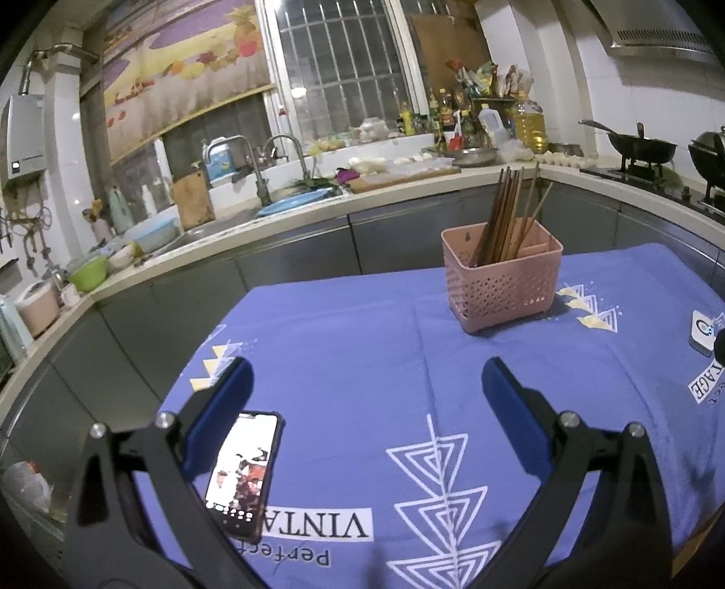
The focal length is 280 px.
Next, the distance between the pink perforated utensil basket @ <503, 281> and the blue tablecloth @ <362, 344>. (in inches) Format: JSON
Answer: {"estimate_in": 8.3}
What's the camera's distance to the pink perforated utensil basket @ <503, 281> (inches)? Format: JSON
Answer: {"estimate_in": 12.9}
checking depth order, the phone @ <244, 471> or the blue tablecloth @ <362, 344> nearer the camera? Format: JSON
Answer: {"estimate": "phone"}
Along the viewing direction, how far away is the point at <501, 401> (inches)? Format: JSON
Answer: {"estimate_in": 3.5}
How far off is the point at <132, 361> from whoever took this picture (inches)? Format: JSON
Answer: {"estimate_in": 34.3}
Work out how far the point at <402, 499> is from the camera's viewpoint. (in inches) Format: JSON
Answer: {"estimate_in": 8.0}
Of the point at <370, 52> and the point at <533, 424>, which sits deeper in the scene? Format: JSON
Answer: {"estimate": "point at <370, 52>"}
